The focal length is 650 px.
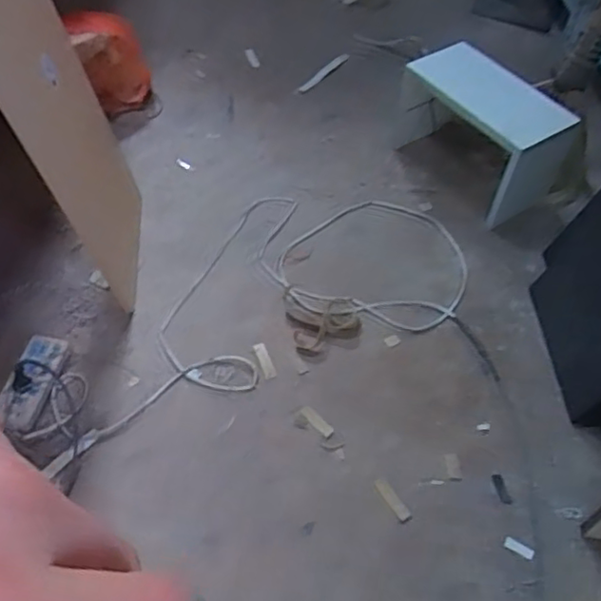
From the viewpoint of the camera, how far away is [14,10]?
3.369 ft

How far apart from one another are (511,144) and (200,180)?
2.407ft

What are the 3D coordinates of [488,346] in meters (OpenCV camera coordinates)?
(0.379, 0.093, 1.316)

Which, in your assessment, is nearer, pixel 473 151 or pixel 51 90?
pixel 51 90

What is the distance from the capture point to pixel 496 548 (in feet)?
3.55

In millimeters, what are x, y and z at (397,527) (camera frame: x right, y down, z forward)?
(167, 390, 1111)

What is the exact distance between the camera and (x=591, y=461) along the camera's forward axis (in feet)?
3.81

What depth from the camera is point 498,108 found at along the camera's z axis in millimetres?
1472

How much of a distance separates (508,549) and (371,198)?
85.0 centimetres

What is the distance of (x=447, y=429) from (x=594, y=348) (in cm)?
30.9

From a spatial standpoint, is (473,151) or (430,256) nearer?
(430,256)

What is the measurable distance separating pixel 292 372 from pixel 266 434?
13.8 centimetres

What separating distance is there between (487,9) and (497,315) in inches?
44.36

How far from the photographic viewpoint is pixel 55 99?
1.15 metres

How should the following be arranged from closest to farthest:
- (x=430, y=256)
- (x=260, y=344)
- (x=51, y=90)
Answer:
1. (x=51, y=90)
2. (x=260, y=344)
3. (x=430, y=256)

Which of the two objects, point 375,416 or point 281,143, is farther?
point 281,143

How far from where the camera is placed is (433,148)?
5.526ft

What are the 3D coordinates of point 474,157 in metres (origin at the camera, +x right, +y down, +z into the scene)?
(0.445, -0.367, 1.675)

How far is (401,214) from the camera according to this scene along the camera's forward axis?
1560 mm

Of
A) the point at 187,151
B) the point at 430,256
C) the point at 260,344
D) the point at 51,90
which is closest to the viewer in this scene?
the point at 51,90

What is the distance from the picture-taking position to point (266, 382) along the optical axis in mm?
1257

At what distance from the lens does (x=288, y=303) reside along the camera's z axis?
4.482 feet

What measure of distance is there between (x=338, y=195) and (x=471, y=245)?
34.3cm
